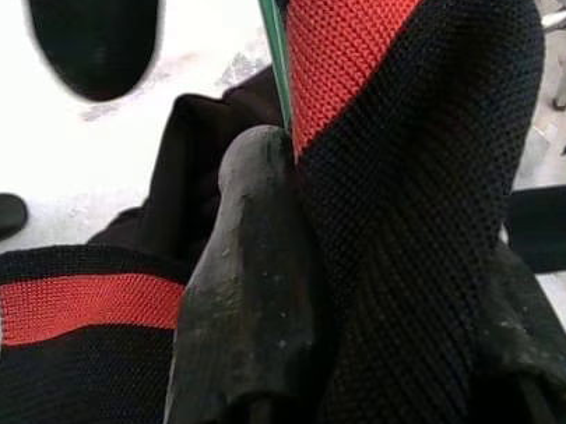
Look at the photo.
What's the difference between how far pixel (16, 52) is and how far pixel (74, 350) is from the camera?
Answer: By about 74.7 cm.
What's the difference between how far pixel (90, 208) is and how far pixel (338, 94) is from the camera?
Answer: By about 75.9 cm.
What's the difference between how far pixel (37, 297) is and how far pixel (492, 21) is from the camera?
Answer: By about 4.1 cm.
